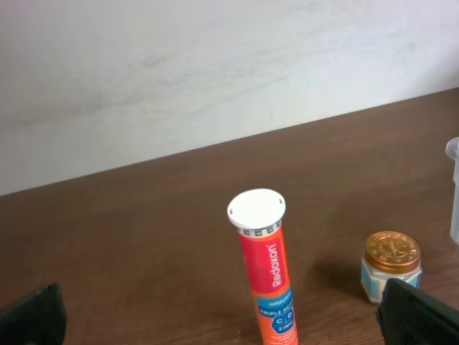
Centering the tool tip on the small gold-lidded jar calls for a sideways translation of 12.2cm right.
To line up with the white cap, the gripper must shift right.
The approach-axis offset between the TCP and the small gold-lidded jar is 12.0cm.
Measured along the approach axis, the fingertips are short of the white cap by 8.7cm.
